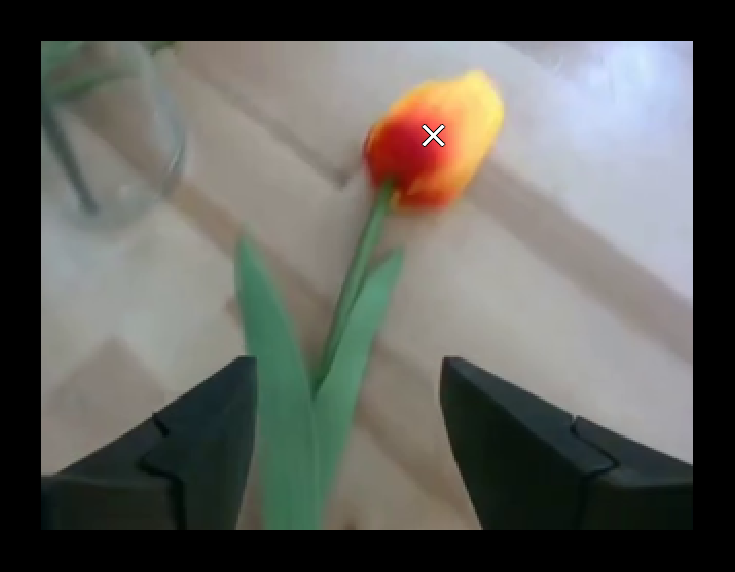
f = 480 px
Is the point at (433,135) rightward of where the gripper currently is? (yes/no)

yes

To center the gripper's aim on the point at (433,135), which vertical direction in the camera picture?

Go up.

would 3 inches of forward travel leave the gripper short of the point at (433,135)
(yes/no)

no

